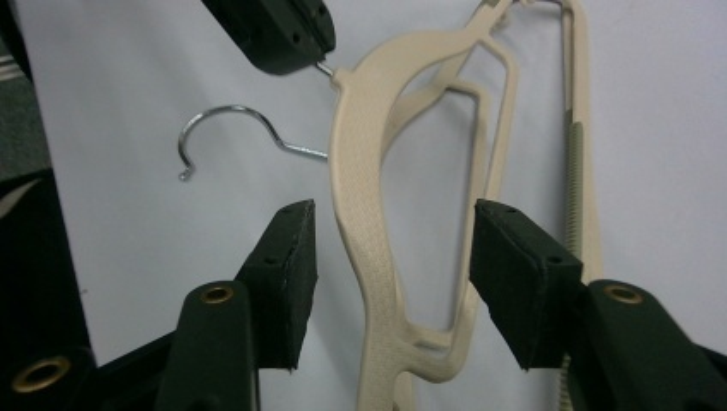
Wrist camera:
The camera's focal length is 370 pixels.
Q: distance between the spot at pixel (x=600, y=172) and the spot at pixel (x=98, y=165)? Answer in metres. Roughly is fine. around 0.26 m
Is the spot at pixel (x=717, y=259) nearer the camera than the spot at pixel (x=666, y=83), or is it the reverse? the spot at pixel (x=717, y=259)
In the actual world, the spot at pixel (x=717, y=259) is how far from the spot at pixel (x=666, y=83)? Answer in metres. Roughly is fine. around 0.13 m
